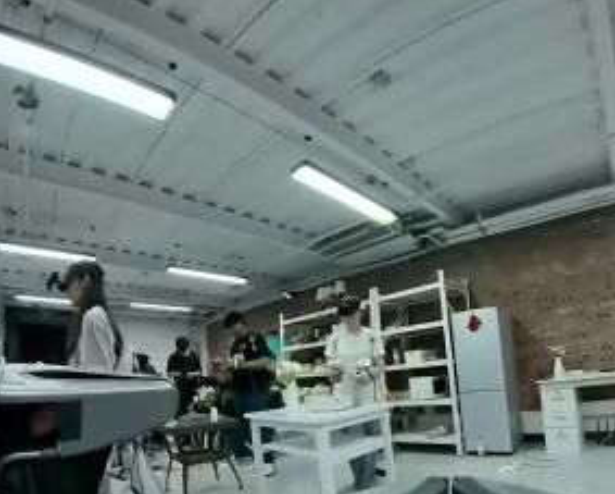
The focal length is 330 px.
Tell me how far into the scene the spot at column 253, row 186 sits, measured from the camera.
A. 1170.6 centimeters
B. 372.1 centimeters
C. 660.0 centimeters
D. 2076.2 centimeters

B

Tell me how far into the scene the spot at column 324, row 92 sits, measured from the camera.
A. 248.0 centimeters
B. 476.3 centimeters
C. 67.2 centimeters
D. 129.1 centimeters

A

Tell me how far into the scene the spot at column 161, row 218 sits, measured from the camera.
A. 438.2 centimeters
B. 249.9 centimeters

A

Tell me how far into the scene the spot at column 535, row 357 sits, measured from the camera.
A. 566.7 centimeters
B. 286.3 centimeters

B

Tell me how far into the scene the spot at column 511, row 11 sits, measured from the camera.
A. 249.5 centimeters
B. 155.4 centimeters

B

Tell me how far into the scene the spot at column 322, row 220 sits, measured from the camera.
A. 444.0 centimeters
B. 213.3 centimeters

A

